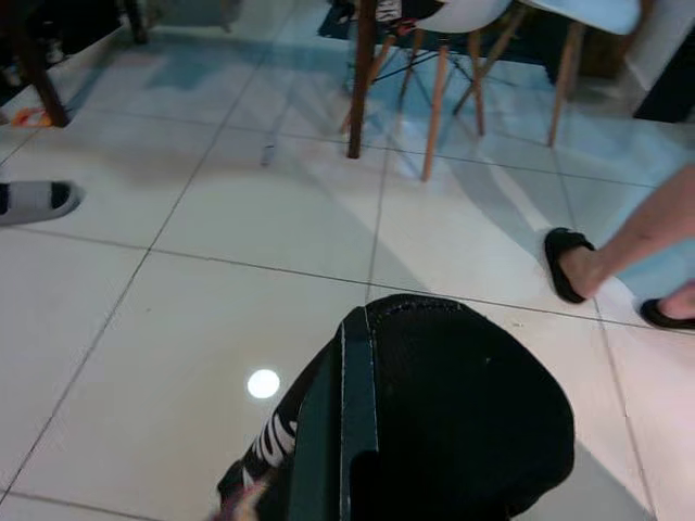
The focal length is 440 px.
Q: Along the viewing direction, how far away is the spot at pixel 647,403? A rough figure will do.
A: Somewhere near 91 cm.
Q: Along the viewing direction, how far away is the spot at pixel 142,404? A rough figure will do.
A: Somewhere near 84 cm.
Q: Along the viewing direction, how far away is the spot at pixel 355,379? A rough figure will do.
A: Somewhere near 9 cm.
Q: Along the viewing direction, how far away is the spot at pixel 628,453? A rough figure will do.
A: Somewhere near 84 cm.
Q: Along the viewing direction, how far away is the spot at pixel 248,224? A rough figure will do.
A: Somewhere near 114 cm.
